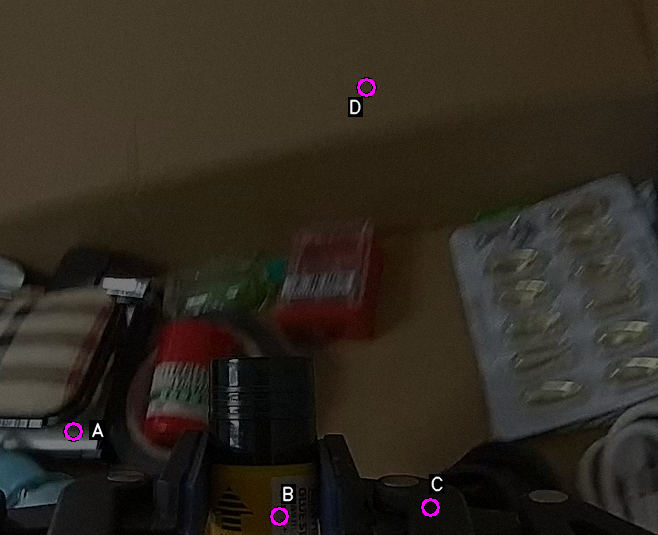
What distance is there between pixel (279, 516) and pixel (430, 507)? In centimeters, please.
4.3
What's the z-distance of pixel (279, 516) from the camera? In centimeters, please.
12.0
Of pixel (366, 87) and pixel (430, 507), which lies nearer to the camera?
pixel (430, 507)
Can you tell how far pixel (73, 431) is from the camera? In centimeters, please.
23.9
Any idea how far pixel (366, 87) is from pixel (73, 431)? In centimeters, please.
16.5
